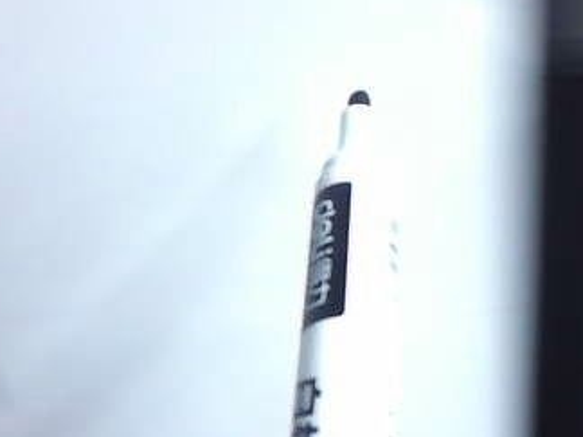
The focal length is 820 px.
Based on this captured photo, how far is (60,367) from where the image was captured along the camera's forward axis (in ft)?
0.999

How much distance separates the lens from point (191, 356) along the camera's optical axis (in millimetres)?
300

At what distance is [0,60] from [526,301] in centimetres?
18.3

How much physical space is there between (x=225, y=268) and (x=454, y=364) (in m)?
0.090

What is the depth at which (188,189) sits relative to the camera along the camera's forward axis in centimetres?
27.2

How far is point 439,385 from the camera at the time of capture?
300mm

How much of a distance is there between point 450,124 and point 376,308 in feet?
0.505

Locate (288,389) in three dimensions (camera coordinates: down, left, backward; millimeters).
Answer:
(63, 1, -304)

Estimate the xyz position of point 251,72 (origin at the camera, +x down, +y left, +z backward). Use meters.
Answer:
(-0.044, 0.012, -0.256)

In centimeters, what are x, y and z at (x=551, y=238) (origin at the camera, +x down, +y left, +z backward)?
(0.6, -8.5, -26.2)

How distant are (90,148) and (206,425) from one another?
11.3 cm

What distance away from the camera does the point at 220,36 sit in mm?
252

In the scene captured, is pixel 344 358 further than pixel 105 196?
No

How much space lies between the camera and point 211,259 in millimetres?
282

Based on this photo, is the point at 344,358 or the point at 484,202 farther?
the point at 484,202

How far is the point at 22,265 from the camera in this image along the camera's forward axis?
0.287 meters

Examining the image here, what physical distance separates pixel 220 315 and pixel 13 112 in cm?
9.1

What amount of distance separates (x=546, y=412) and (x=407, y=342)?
0.059 metres

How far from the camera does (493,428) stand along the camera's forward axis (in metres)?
0.307

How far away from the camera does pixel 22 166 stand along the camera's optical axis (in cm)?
27.2
